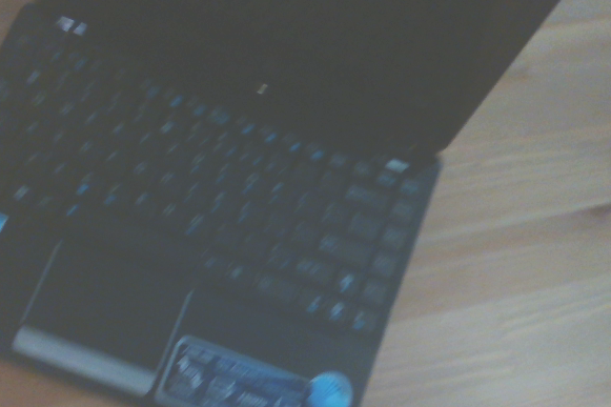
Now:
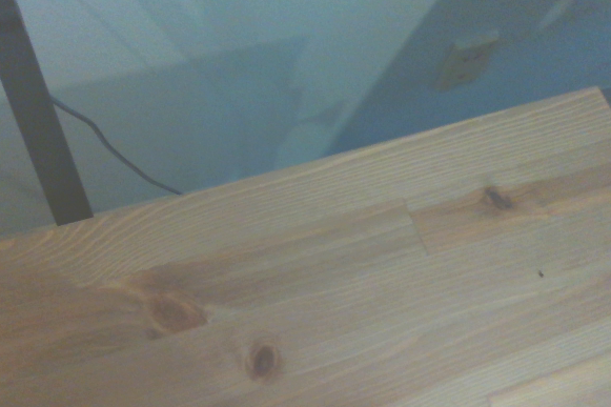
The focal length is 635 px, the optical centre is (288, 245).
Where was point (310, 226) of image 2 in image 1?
out of view
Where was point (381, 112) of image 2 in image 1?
out of view
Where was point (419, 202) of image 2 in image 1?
out of view
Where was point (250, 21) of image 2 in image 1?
out of view
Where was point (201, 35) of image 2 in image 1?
out of view
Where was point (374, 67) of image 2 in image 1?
out of view
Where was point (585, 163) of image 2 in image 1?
out of view
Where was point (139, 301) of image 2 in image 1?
out of view
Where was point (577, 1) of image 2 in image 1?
out of view
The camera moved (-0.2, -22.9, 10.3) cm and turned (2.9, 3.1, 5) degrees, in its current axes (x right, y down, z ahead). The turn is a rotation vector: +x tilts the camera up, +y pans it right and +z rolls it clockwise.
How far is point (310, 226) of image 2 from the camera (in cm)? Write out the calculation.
Match in image 1: out of view, so can't triangulate
Depth: about 41.1 cm
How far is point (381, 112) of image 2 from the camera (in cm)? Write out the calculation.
Match in image 1: out of view, so can't triangulate
Depth: about 101.7 cm
